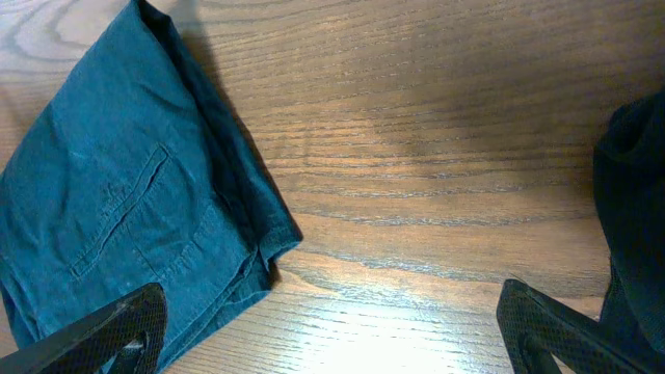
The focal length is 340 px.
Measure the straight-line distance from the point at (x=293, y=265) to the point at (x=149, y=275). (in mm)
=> about 124 millimetres
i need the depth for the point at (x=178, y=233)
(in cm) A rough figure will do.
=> about 25 centimetres
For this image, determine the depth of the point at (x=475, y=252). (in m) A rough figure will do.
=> about 0.18 metres
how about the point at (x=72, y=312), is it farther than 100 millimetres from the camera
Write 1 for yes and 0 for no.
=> 1
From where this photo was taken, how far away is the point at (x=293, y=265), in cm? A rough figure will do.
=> about 23 centimetres
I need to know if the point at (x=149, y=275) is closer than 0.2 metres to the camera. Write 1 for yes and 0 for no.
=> 0
